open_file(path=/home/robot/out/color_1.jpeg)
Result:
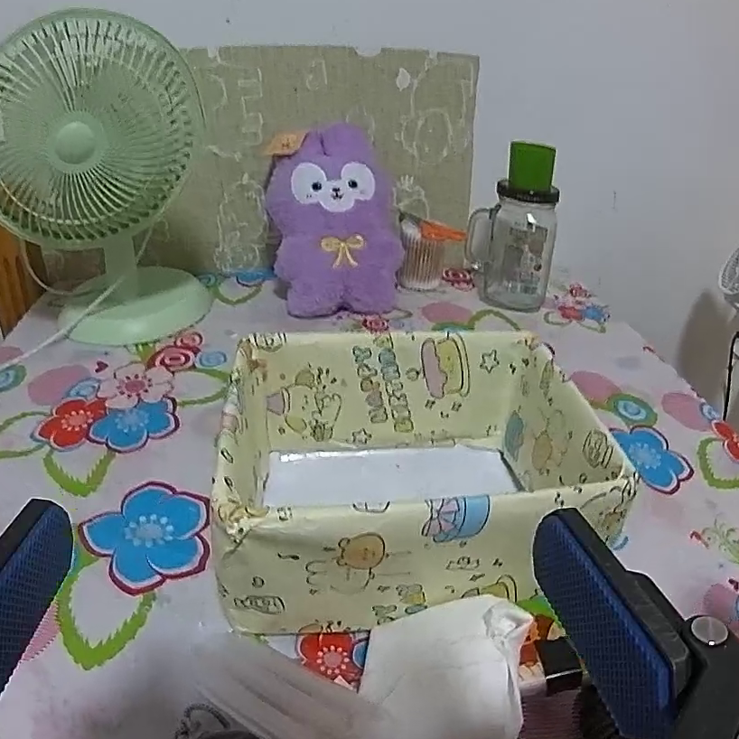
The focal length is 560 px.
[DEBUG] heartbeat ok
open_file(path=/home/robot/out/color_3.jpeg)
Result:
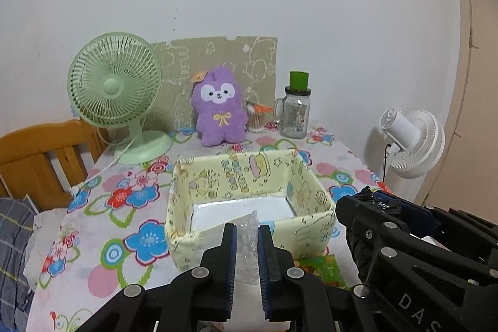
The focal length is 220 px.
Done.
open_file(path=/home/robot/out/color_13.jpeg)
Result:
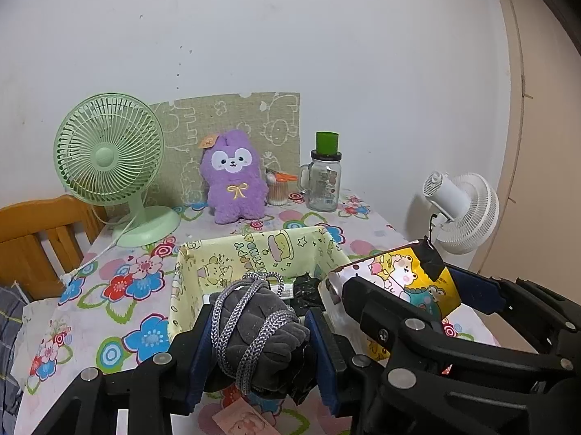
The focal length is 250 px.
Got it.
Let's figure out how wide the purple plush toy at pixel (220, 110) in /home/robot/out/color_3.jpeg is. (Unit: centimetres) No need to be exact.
13
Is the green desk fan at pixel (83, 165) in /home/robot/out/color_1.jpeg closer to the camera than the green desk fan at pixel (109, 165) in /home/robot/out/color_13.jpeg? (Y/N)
N
